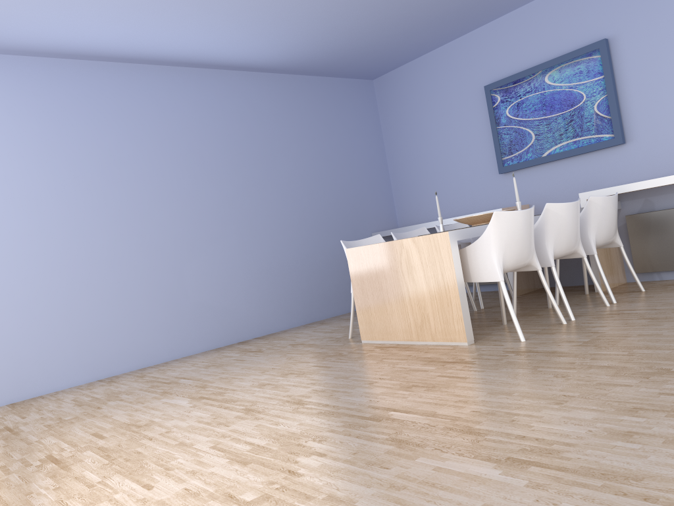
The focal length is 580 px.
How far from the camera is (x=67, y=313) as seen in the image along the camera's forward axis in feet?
15.5

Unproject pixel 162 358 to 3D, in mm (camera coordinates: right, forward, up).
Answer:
(-1543, 5172, -930)

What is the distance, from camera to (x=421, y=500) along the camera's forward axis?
1.63 meters

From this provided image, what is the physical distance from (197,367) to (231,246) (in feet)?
4.85

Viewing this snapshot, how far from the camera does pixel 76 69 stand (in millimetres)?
4962

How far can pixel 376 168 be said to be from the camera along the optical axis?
7062 mm

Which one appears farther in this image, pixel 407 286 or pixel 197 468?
pixel 407 286

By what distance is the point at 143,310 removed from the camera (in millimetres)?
5110

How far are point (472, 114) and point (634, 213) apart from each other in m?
1.94

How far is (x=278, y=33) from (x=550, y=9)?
2498 millimetres

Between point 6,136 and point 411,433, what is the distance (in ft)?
13.3

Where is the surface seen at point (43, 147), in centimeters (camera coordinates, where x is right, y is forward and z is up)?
(-238, 474, 85)

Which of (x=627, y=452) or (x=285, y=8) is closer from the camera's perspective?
(x=627, y=452)

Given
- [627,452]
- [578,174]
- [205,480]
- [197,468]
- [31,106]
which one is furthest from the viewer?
[578,174]

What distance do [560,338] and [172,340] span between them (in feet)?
11.0

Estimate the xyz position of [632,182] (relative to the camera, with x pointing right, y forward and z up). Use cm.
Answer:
(253, 500, 61)

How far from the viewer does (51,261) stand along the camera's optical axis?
4683mm

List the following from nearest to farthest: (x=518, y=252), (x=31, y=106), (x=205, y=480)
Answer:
(x=205, y=480)
(x=518, y=252)
(x=31, y=106)

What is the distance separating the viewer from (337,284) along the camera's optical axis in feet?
21.3

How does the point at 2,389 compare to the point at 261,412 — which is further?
the point at 2,389

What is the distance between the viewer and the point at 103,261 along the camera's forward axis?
4934mm

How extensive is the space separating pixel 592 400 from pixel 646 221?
3221 mm

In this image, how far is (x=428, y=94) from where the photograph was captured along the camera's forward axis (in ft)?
21.5
